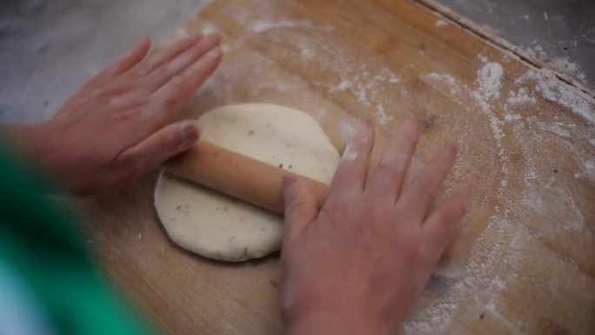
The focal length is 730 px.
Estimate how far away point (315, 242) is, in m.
0.584
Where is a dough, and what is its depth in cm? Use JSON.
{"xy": [231, 215], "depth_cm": 65.8}
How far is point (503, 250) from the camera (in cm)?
64.4
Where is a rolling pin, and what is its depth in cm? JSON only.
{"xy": [237, 176], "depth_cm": 64.5}
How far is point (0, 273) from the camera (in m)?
0.506
